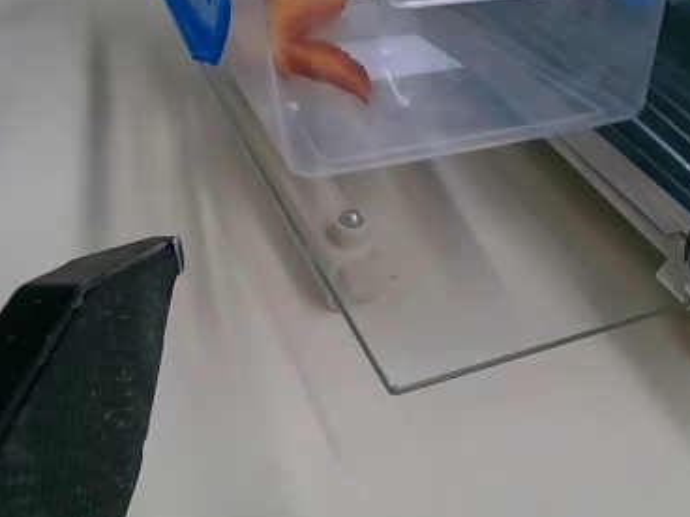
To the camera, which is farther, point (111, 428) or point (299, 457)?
point (299, 457)

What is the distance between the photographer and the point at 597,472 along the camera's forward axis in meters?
0.23

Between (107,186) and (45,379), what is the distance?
24.6 centimetres

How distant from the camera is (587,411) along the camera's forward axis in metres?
0.24

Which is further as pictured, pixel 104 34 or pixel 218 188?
pixel 104 34

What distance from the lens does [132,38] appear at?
0.39 meters

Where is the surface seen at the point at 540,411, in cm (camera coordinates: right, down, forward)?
(6.4, 5.0, 24.1)

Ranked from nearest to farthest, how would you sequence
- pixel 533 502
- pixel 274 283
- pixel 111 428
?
pixel 111 428 < pixel 533 502 < pixel 274 283

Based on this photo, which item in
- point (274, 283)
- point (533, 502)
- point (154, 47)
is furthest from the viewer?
point (154, 47)

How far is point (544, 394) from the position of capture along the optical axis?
0.808 feet

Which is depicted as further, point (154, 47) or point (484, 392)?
point (154, 47)

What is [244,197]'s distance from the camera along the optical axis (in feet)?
1.00

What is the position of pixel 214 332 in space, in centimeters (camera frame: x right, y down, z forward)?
(-4.3, 2.4, 25.0)

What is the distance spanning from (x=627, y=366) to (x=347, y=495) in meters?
0.12

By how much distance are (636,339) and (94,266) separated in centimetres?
23.3

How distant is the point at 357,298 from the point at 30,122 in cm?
16.9

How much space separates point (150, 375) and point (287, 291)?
17.6 centimetres

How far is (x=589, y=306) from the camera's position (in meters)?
0.28

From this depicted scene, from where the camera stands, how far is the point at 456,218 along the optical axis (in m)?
0.31

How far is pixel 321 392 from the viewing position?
0.24 m

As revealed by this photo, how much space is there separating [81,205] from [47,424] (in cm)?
23.8

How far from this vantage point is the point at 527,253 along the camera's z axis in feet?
0.99

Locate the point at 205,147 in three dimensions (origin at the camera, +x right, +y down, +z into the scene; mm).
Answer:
(-61, -50, 330)
